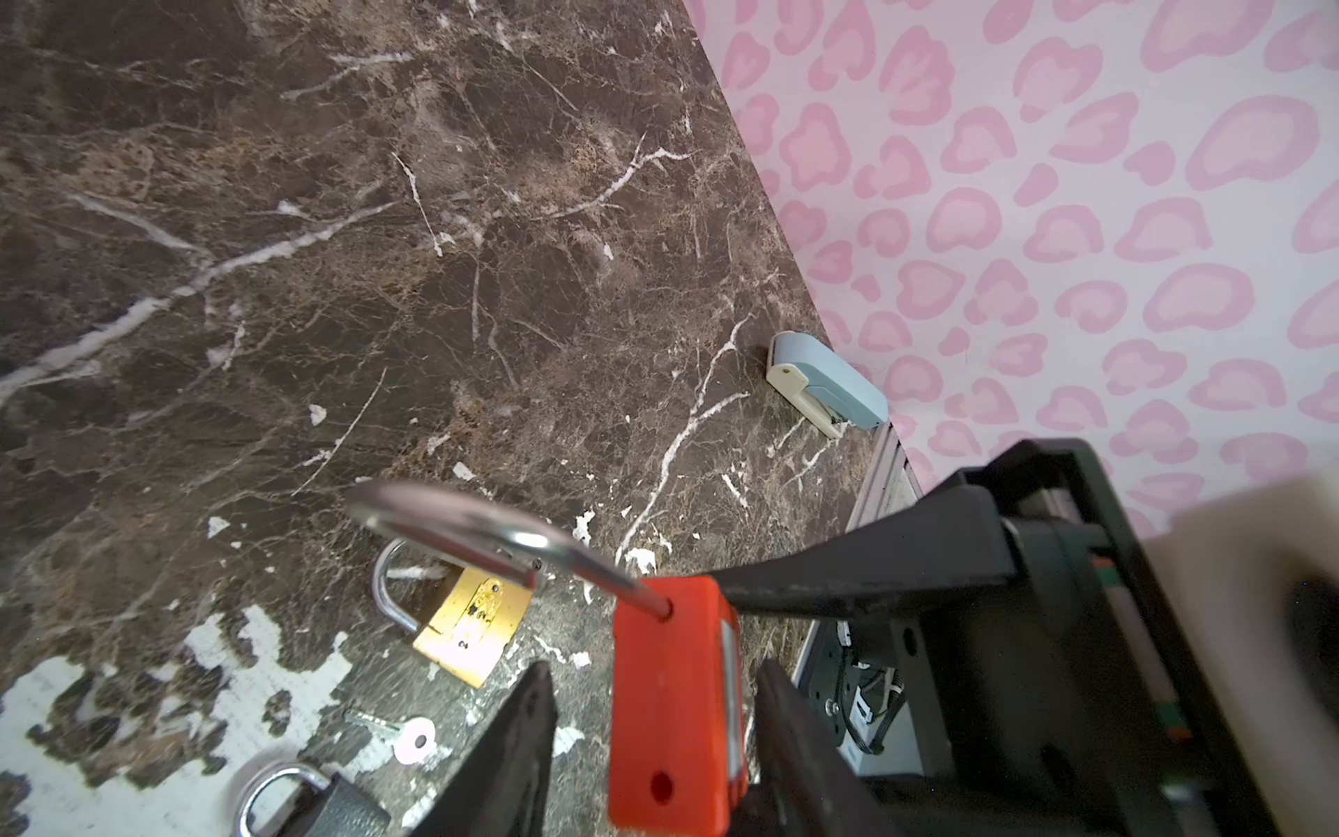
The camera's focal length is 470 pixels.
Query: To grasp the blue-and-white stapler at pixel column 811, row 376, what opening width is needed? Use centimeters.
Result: 6.6 centimeters
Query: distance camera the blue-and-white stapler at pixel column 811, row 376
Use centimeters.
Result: 45.2 centimeters
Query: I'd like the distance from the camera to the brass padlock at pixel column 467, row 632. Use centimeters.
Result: 21.6 centimeters
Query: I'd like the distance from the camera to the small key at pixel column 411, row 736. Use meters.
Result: 0.208 meters
